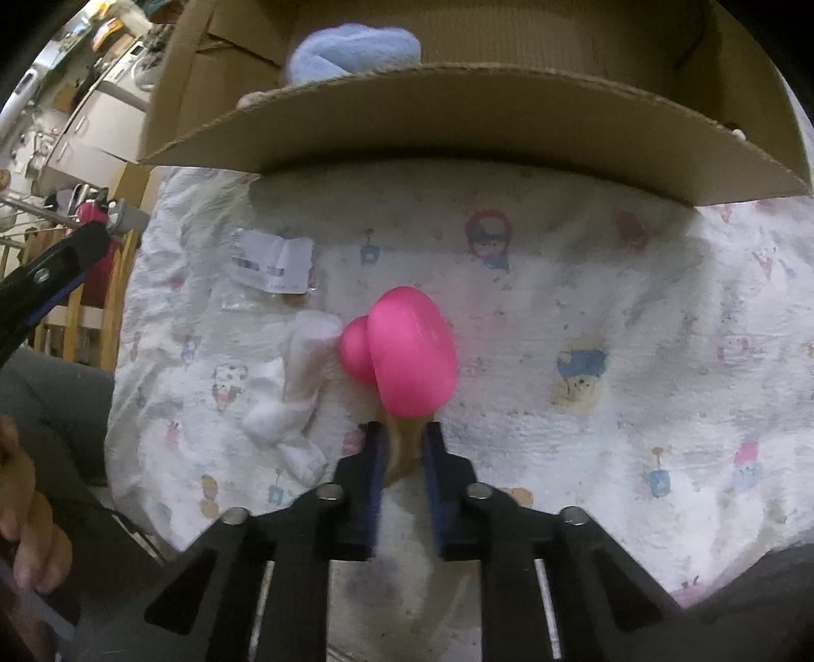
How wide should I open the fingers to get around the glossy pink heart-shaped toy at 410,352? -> 3.9 cm
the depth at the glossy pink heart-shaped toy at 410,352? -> 9.6 cm
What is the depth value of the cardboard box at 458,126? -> 9.1 cm
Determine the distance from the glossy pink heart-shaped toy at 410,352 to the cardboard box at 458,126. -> 8.4 cm
